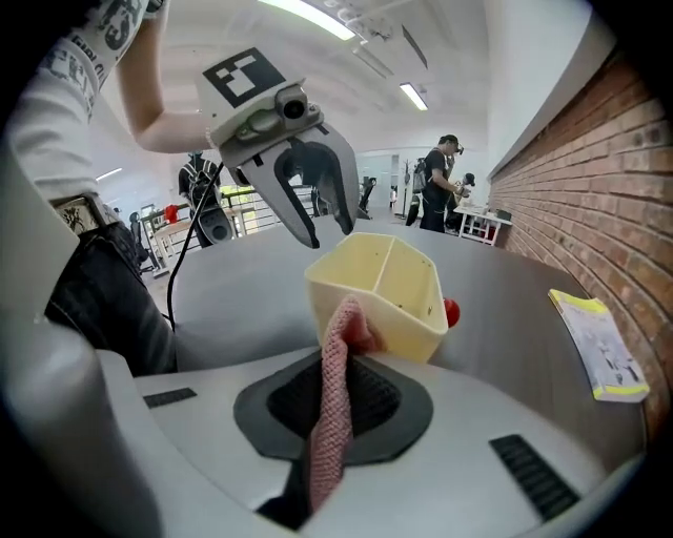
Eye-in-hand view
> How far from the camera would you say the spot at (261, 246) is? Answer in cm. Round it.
about 50 centimeters
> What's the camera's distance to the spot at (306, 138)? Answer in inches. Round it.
about 5 inches
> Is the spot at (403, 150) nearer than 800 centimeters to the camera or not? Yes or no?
yes
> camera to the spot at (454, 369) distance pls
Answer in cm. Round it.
about 13 centimeters
